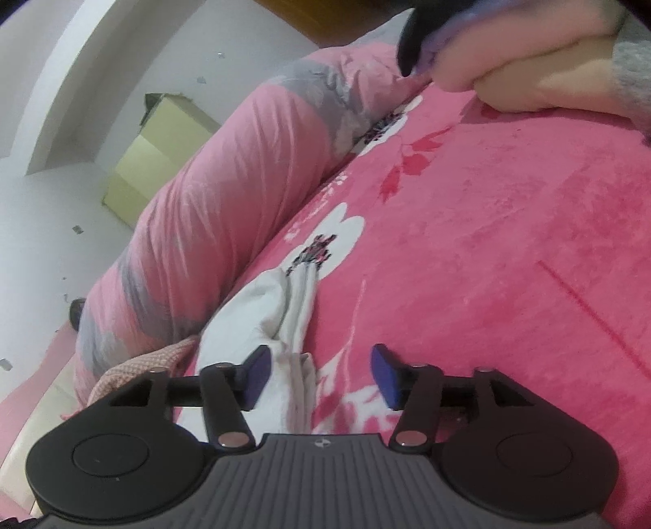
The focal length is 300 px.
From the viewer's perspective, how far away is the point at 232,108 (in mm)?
2078

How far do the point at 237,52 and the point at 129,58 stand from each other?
1088mm

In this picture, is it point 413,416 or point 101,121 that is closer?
point 413,416

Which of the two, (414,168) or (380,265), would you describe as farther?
(414,168)

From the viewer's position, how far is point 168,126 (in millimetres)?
1785

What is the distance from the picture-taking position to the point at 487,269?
0.453 feet

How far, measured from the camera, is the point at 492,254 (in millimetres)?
141

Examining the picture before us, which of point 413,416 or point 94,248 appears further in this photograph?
point 94,248

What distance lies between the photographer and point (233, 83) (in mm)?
1979

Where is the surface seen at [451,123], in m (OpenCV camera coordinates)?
(0.160, -0.195, 0.321)

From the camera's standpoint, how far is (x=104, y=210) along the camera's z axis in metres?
2.000

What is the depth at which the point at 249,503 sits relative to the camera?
39 mm

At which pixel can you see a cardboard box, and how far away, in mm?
(158, 159), 1874 mm

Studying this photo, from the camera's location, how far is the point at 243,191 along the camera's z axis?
0.585 meters

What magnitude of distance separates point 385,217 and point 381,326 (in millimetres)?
152

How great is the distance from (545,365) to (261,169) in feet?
1.936

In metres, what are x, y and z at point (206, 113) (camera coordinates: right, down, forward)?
(-0.949, -1.351, 2.077)

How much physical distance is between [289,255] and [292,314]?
233 mm
